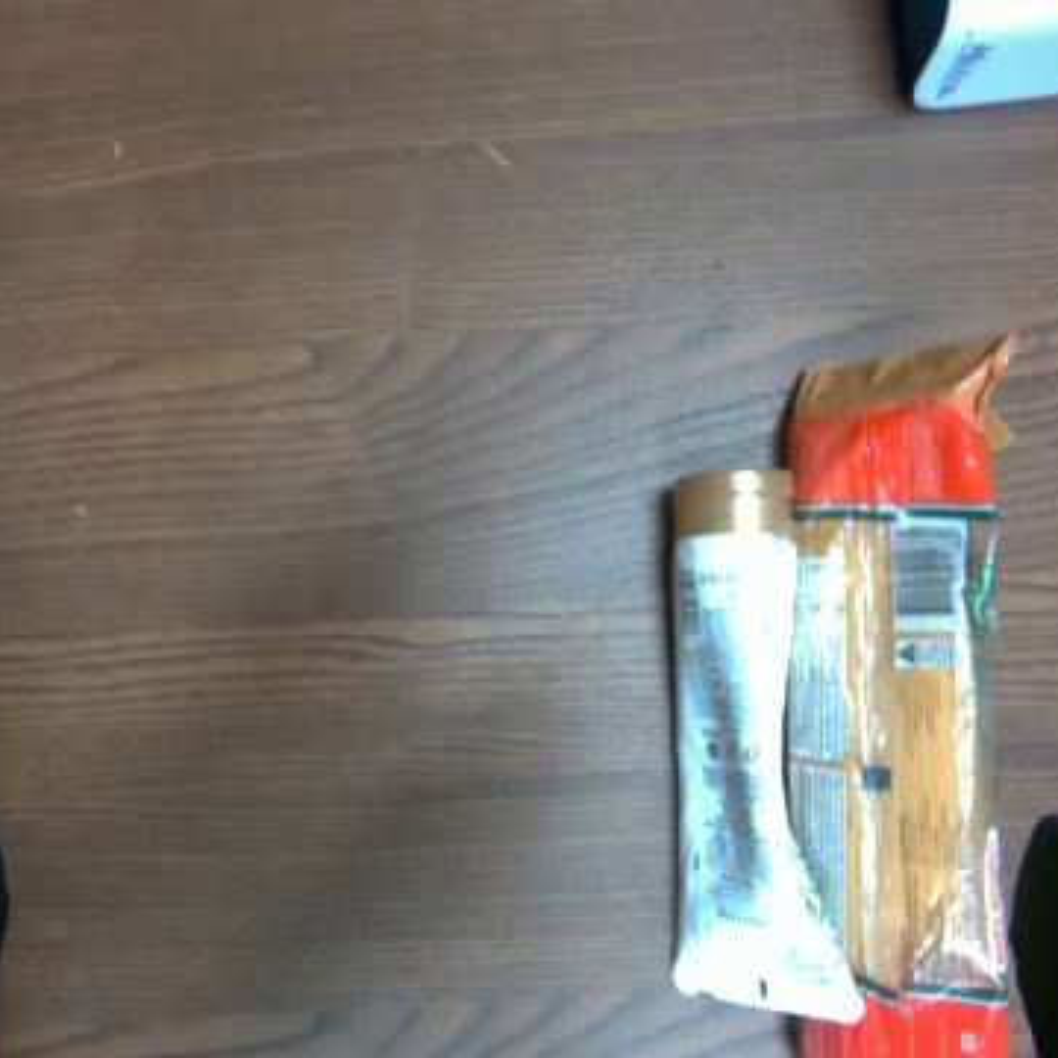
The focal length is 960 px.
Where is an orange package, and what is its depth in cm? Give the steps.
Location: (897, 430)
Endpoints: (789, 696), (985, 698)
Apparent size = sqrt((985 - 789)^2 + (698 - 696)^2) = 196 px
Actual size ≈ 7.2 cm
Distance = focal length * actual size / apparent size = 960 * 7.2 / 196 = 35.3 cm
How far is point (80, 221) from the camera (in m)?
0.432
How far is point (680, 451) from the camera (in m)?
0.419
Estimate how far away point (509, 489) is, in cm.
41.8
